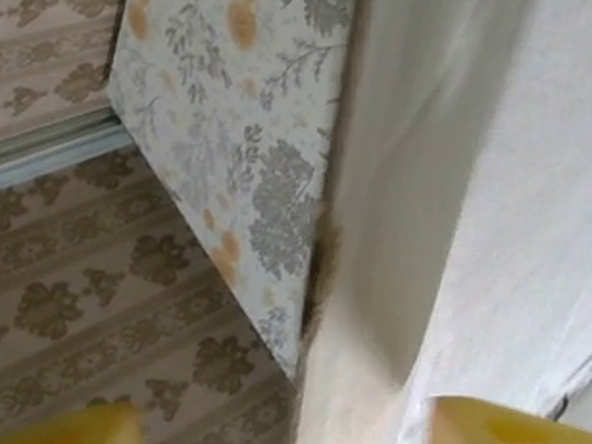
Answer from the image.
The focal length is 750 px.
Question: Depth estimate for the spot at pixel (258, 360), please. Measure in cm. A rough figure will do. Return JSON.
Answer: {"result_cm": 85}

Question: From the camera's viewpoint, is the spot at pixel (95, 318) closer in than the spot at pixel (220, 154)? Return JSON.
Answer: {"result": false}

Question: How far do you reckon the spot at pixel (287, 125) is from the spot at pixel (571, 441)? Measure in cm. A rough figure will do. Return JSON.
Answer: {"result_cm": 54}

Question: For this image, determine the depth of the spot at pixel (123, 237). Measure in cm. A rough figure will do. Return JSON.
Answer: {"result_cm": 87}

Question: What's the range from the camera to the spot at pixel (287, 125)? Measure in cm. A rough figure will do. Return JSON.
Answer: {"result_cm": 61}

